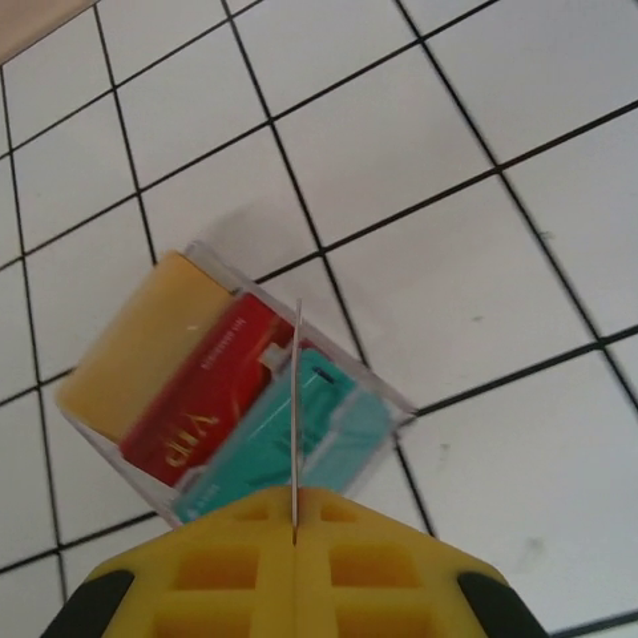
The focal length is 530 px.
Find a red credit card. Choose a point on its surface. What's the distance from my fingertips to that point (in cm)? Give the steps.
Where the fingertips would meet: at (296, 513), depth: about 9.4 cm
Red credit card: at (221, 379), depth: about 22.8 cm
Forward = object depth - fingertip depth = 22.8 - 9.4 = 13.4 cm
Right of the fingertips: about -3.0 cm
Down from the fingertips: about -0.9 cm
Total distance = sqrt(forward^2 + right^2 + down^2) = sqrt(13.4^2 + (-3.0)^2 + (-0.9)^2) = 13.8 cm
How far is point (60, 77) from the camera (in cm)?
41.3
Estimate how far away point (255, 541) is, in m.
0.072
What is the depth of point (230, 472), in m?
0.221
